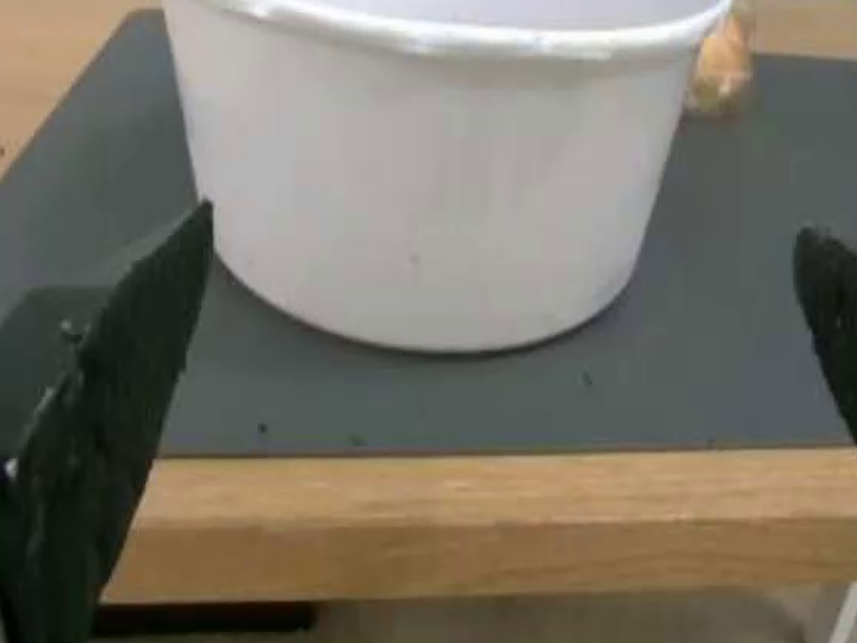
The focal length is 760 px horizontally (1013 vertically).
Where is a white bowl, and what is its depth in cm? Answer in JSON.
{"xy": [426, 109], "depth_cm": 21.9}
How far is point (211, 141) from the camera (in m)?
0.258
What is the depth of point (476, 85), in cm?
21.6
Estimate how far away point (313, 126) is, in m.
0.227
